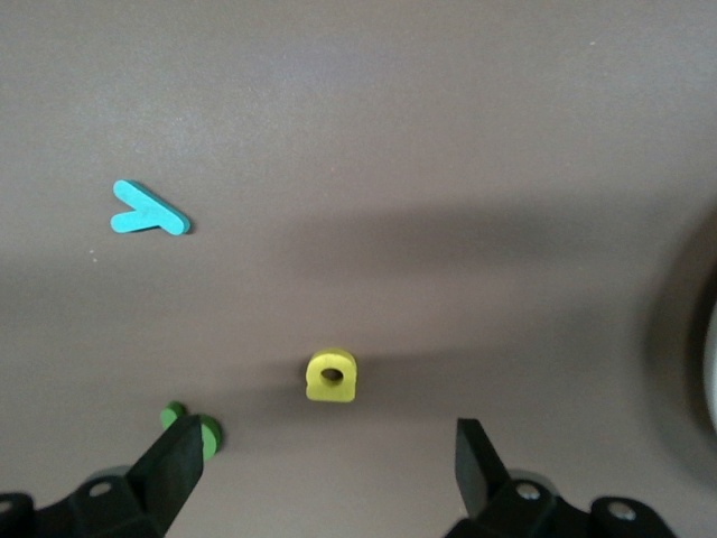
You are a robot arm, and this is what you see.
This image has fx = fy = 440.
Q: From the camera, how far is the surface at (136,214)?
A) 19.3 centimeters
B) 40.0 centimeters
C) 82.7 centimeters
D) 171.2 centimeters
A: A) 19.3 centimeters
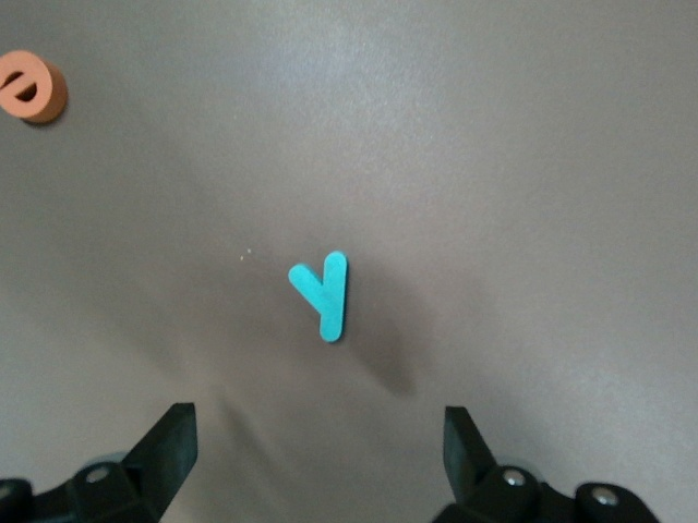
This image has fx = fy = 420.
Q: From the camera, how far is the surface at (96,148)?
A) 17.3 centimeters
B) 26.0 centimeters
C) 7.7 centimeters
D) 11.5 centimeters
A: A) 17.3 centimeters
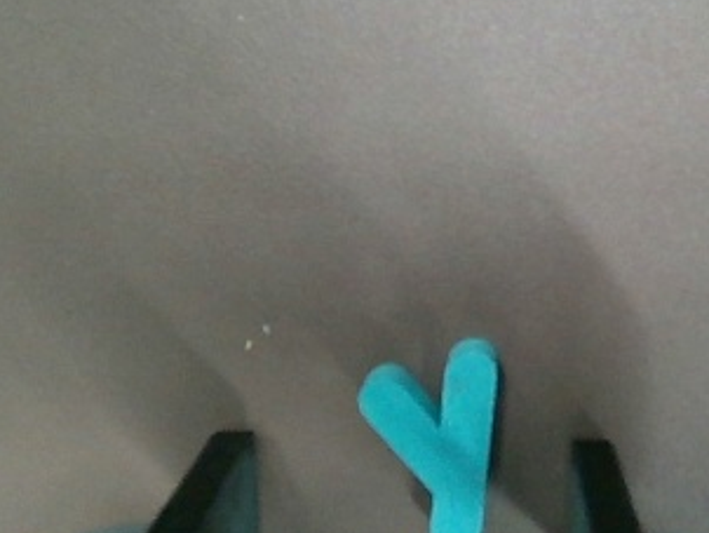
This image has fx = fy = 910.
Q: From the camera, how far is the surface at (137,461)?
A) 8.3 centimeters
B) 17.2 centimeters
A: B) 17.2 centimeters
